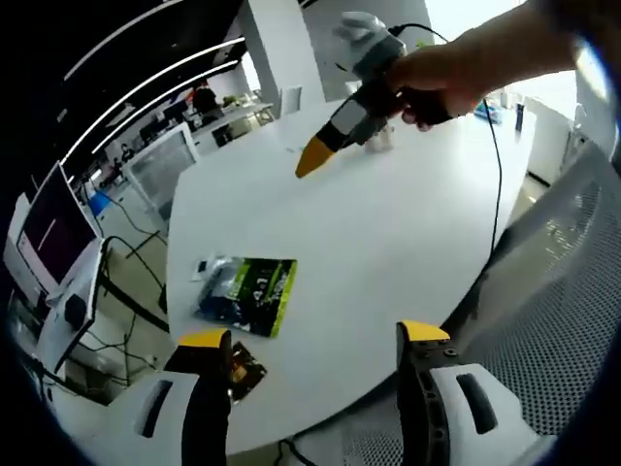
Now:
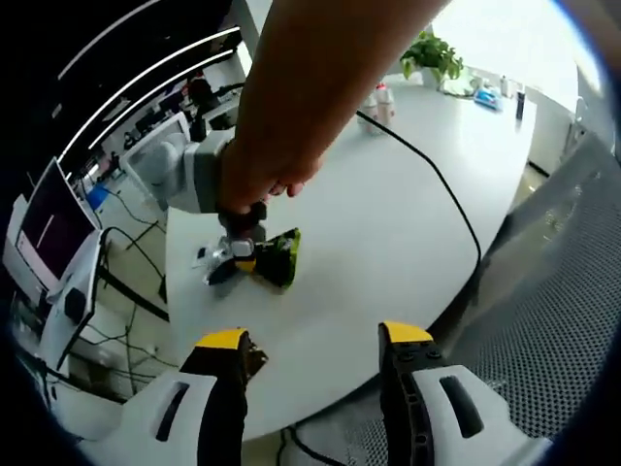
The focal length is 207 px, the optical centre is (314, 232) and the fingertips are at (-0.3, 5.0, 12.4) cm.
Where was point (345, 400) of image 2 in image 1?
[347, 411]
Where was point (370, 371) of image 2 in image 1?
[374, 380]
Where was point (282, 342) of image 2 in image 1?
[282, 356]
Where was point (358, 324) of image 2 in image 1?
[359, 337]
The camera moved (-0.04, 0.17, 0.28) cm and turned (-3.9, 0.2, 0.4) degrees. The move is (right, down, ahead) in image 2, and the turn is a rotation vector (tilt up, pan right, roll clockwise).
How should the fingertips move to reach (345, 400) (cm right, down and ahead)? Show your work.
Same point in image 1: (347, 411)
Lens distortion: too large to triangulate
Estimated depth: about 14.9 cm
Right of the camera: about 3.1 cm
Down from the camera: about 16.2 cm
From the fingertips = (right, down, depth) - fingertips = (3.1, 16.2, 14.9) - (-0.3, 5.0, 12.4) = (3.4, 11.2, 2.5) cm
Between the fingers? no
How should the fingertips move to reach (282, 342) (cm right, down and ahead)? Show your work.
Same point in image 1: (282, 356)
Lens distortion: too large to triangulate
Estimated depth: about 20.4 cm
Right of the camera: about -3.5 cm
Down from the camera: about 12.1 cm
From the fingertips = (right, down, depth) - fingertips = (-3.5, 12.1, 20.4) - (-0.3, 5.0, 12.4) = (-3.2, 7.1, 8.0) cm
Between the fingers? no
